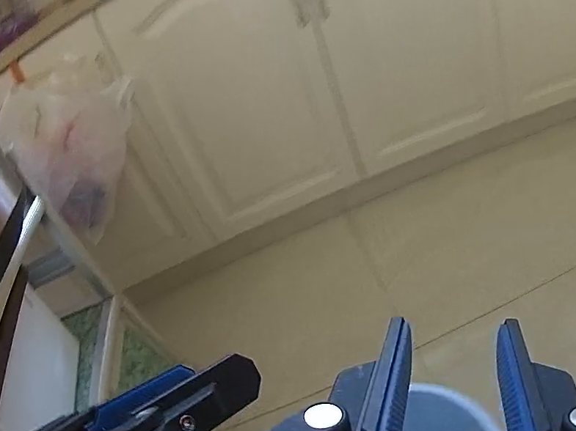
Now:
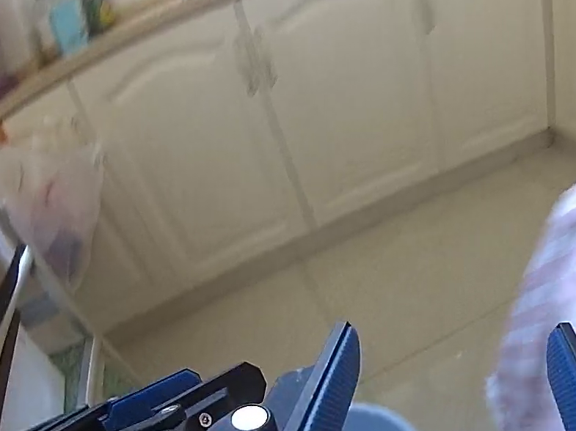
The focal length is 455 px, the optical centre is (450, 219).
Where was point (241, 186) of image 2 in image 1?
[285, 129]
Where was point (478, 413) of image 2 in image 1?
hidden
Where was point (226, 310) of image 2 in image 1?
[263, 264]
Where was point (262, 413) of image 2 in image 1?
on the gripper
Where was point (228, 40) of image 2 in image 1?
out of view
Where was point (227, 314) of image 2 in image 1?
[265, 268]
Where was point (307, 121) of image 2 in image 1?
[362, 59]
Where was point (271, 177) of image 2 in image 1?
[319, 120]
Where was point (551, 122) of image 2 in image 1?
out of view
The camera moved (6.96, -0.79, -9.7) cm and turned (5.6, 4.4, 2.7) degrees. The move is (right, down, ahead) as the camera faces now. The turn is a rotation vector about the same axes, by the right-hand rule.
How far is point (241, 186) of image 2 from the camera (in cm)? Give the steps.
Same point in image 1: (285, 129)
Lens distortion: too large to triangulate
Depth: about 105.6 cm
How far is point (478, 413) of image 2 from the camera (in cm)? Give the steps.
Same point in image 1: hidden, so can't triangulate
Depth: about 85.0 cm
